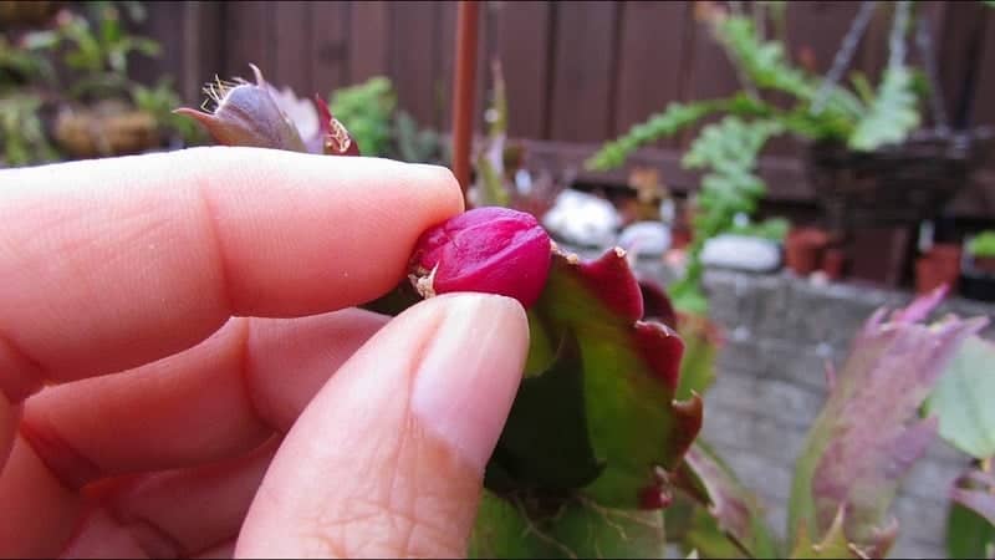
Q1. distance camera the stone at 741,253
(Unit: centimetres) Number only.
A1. 174.1

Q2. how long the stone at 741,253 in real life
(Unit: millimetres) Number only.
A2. 110

